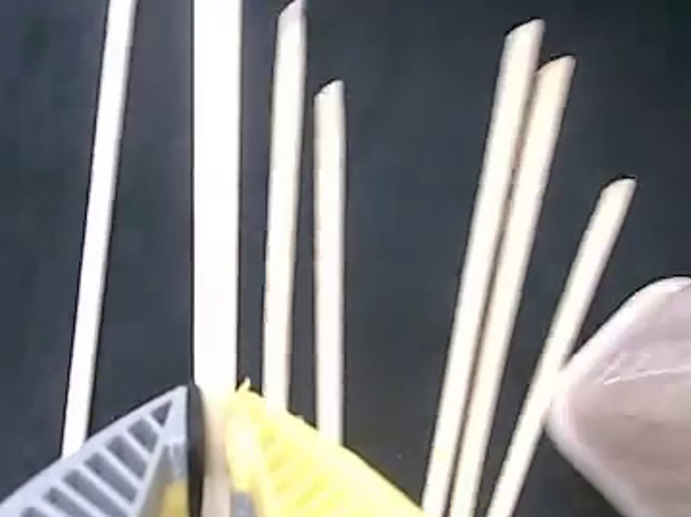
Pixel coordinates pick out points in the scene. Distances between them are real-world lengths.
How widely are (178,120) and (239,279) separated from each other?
64 millimetres

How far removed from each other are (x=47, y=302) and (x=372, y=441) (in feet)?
0.40

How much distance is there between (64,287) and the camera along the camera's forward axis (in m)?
0.29

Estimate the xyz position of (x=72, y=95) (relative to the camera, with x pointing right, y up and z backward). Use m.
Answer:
(-0.099, 0.059, -0.310)

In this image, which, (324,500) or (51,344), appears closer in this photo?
(324,500)

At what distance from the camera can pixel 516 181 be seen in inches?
12.99

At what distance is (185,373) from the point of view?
295mm

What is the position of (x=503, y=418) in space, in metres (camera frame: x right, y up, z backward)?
(0.054, -0.055, -0.309)

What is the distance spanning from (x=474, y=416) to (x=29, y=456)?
0.15m

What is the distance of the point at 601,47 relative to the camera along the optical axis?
0.34m

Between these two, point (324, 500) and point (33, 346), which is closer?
point (324, 500)

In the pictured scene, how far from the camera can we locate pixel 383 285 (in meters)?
0.31

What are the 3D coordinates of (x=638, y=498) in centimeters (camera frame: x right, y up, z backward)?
(9.1, -7.5, -28.5)

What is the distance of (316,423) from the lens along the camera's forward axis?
11.71 inches

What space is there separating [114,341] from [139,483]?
7.43 inches

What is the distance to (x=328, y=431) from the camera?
29.8 cm

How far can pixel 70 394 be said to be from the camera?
0.29 m

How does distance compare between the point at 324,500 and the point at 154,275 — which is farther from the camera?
the point at 154,275

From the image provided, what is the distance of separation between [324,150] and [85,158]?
0.09 m

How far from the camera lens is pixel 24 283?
29.3 cm

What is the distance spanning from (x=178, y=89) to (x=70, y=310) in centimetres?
9.0
